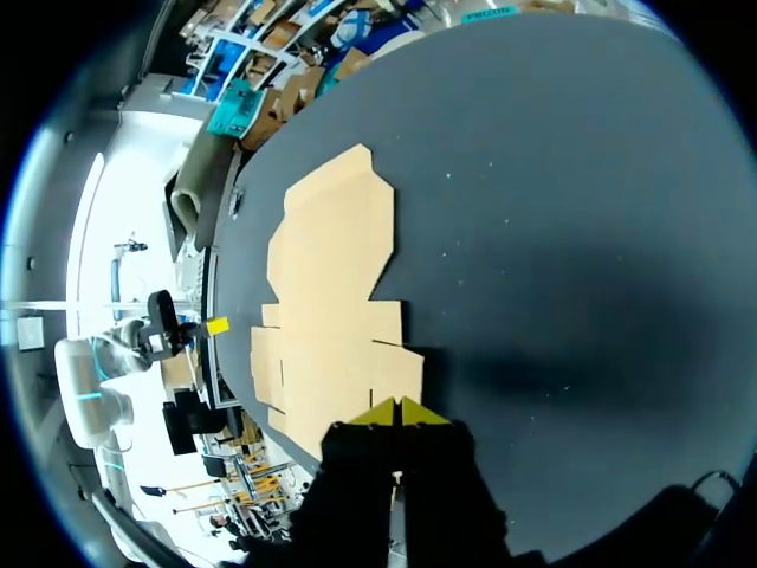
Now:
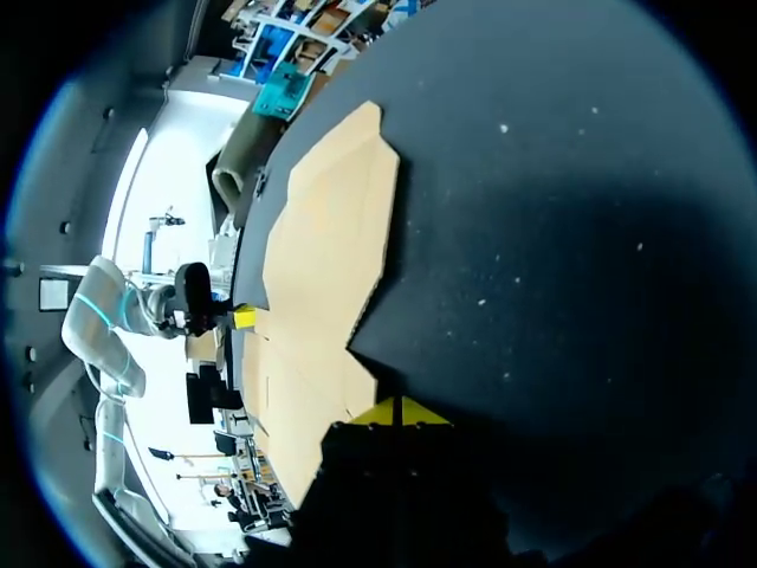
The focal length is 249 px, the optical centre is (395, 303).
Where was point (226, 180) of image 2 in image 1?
[185, 201]
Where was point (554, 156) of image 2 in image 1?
[470, 187]
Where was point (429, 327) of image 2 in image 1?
[419, 271]
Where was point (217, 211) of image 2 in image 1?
[176, 234]
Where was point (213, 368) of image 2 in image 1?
[189, 393]
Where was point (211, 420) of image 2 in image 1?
[193, 449]
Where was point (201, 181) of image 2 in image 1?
[159, 204]
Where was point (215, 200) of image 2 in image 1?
[174, 223]
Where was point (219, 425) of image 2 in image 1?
[202, 452]
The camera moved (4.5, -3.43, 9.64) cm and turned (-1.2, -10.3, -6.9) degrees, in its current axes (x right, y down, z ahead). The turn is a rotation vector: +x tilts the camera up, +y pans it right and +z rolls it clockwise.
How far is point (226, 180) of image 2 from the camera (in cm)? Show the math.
Match in image 1: (185, 201)
Lens distortion: too large to triangulate
Depth ≈ 144.6 cm
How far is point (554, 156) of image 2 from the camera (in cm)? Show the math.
Match in image 1: (470, 187)
Lens distortion: too large to triangulate
Depth ≈ 6.0 cm
